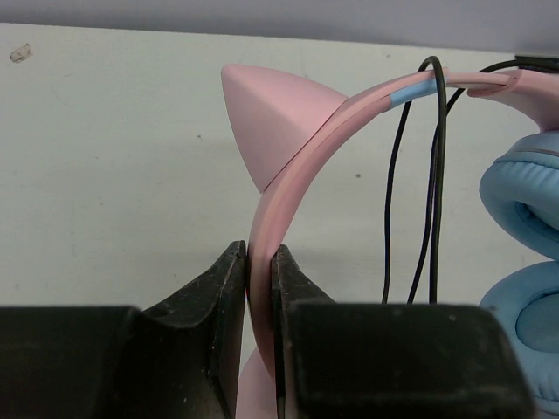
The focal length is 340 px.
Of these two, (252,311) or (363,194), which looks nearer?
(252,311)

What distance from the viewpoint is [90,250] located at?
0.38 metres

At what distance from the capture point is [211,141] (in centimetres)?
43.2

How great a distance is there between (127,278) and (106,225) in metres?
0.07

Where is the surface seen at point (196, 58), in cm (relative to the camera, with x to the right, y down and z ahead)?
(-10.5, -21.4, 47.1)

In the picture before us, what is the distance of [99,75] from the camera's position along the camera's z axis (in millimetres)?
449

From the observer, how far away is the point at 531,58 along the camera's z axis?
0.53 metres

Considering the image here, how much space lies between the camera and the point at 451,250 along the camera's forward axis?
415mm

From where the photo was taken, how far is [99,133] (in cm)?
42.3

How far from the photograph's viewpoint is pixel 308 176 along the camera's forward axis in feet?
0.41

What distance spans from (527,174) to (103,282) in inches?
14.92

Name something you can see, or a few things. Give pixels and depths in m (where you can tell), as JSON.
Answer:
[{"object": "ear cup", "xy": [524, 201], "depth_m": 0.156}, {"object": "thin black cable", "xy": [434, 175]}, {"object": "pink headband", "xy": [288, 166], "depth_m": 0.125}]

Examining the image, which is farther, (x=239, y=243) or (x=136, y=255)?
(x=136, y=255)

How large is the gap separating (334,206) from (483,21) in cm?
35.2

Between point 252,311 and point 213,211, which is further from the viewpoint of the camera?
point 213,211

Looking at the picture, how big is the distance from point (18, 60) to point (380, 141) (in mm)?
488

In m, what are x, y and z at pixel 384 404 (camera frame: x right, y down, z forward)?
(0.010, 0.017, 0.029)

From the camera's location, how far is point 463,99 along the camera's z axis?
48.9 cm
